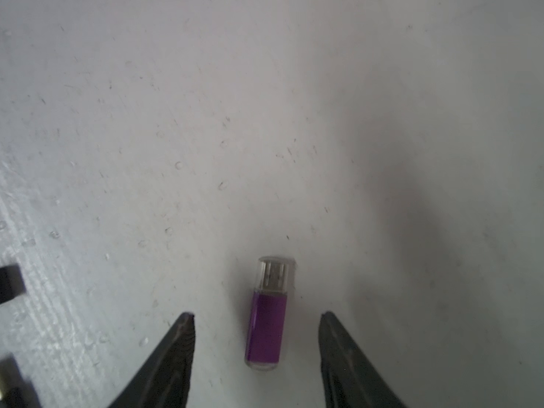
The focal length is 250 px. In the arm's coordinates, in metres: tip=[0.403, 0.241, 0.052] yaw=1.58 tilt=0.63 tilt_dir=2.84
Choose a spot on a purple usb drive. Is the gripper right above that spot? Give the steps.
Purple usb drive: at (272, 281)
Where the gripper would land: (242, 297)
Gap right in the image ~ 0.016 m
Gap up in the image ~ 0.007 m
Image right, in the arm's axes = (cos(yaw), sin(yaw)) = (cos(1.58), sin(1.58)) = (-0.009, 1.000)
Image up, in the arm's axes = (-sin(yaw), cos(yaw)) = (-1.000, -0.009)
Move = gap right * image right + gap up * image up = 0.016 * (-0.009, 1.000) + 0.007 * (-1.000, -0.009) = (-0.007, 0.016) m
New position = tip + move = (0.403, 0.241) + (-0.007, 0.016) = (0.396, 0.257) m
Length of the move = sqrt((-0.007)**2 + 0.016**2) = 0.017 m
Lined up (within 0.02 m)? 0.017 < 0.02, so yes
